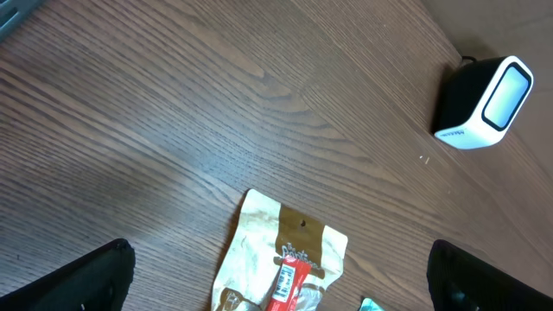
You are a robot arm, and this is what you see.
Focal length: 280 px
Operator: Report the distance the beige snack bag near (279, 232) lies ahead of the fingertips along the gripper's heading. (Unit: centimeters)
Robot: 15.3 centimeters.
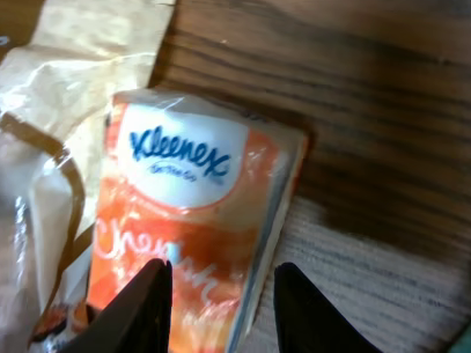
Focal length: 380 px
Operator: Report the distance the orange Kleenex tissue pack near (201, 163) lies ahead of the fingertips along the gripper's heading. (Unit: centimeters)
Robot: 0.9 centimeters.
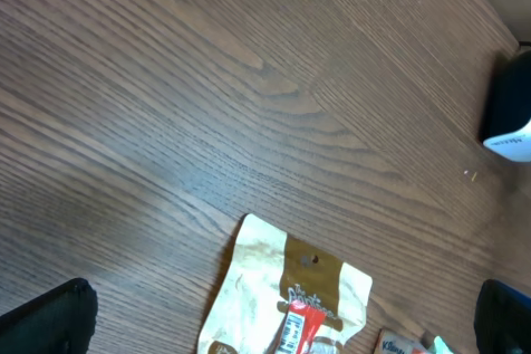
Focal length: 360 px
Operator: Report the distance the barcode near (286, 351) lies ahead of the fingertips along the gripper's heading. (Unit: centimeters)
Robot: 11.1 centimeters.
